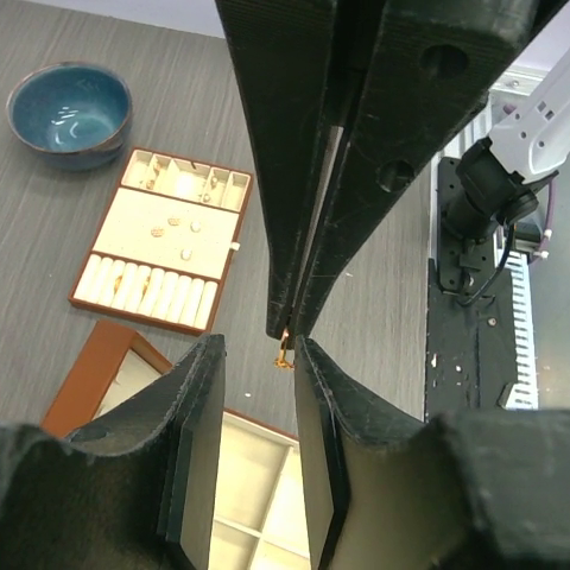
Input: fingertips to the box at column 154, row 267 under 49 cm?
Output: yes
